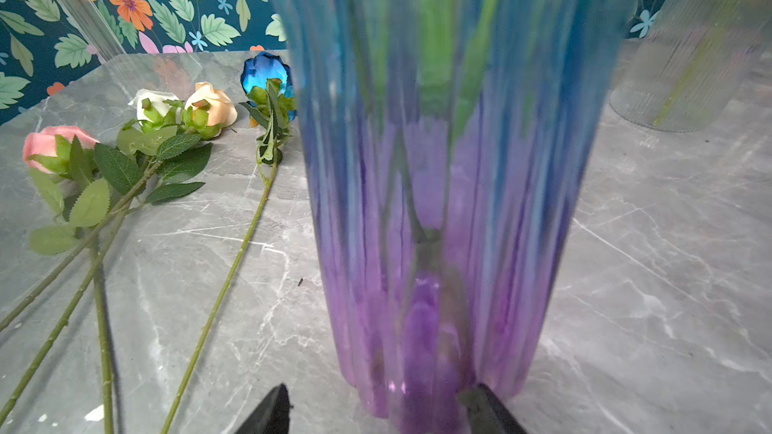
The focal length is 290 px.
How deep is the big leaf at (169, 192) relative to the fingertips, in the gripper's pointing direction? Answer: approximately 219 millimeters
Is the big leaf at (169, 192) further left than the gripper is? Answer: yep
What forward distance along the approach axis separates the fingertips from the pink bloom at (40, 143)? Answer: approximately 256 millimeters
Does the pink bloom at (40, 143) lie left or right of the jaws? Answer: left
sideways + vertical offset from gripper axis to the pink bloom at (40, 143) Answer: left by 352 millimeters, then up by 27 millimeters
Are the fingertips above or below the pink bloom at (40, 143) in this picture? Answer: below
